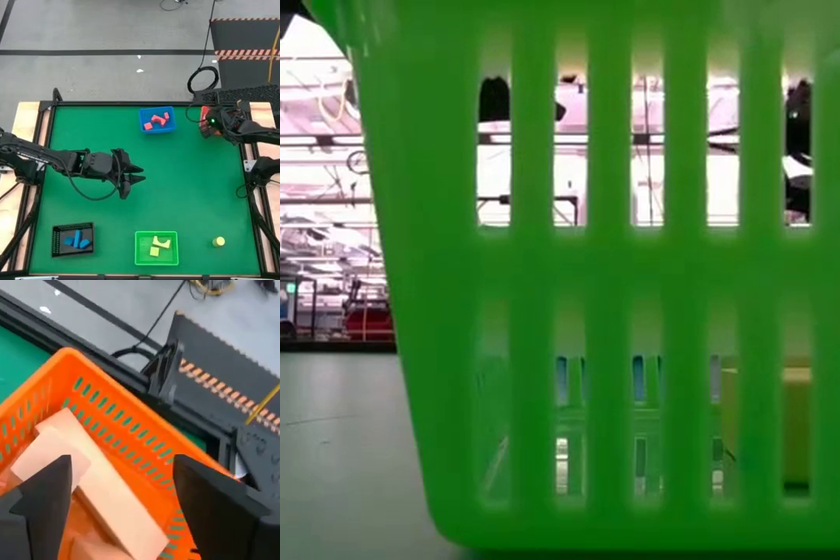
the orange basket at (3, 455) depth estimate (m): 0.140
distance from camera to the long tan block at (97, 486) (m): 0.165
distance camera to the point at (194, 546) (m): 0.171
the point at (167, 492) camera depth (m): 0.204
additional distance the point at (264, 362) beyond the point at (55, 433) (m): 2.014
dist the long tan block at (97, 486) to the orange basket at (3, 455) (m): 0.063
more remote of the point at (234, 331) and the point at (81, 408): point at (234, 331)
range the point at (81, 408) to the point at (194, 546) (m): 0.120
